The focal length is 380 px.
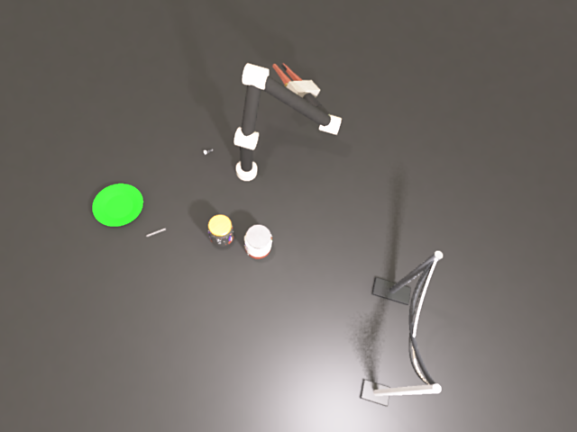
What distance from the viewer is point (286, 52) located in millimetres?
1669

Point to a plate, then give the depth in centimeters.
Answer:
(117,204), 126.7 centimeters

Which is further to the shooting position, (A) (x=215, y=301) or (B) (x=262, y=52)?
(B) (x=262, y=52)

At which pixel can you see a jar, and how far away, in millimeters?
[258, 241], 1159 millimeters

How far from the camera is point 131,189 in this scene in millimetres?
1284

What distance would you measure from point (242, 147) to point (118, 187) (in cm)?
45.5

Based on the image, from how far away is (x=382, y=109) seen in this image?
1577mm

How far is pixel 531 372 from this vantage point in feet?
3.81

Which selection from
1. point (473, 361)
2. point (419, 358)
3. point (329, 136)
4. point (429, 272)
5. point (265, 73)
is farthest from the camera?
point (329, 136)

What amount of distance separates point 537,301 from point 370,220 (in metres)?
0.61

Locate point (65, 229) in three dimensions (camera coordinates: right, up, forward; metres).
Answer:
(-0.718, -0.042, 1.216)

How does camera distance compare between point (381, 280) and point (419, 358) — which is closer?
point (419, 358)

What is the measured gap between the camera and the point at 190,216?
4.194 feet

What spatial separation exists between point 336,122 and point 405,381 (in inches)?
32.53

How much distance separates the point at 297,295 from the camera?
119.4 cm

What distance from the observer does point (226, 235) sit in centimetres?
117.8

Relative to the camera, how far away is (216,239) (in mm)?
1184

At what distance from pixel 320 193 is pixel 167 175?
0.55 metres

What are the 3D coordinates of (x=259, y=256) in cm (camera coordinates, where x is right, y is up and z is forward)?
(-9.4, -13.2, 121.5)
